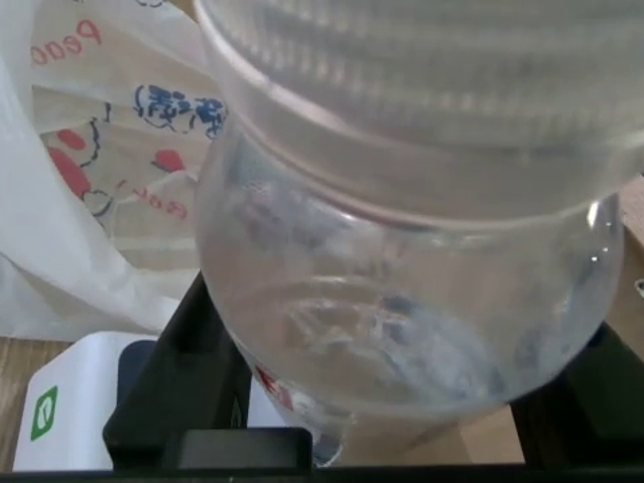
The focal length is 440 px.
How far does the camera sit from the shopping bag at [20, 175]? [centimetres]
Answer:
Somewhere near 18.8 cm.
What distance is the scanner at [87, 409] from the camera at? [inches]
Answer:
Maybe 6.4 in.
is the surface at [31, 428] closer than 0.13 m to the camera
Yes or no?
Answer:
No
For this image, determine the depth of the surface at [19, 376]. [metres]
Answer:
0.198 m, roughly.
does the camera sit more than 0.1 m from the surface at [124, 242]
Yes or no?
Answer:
Yes
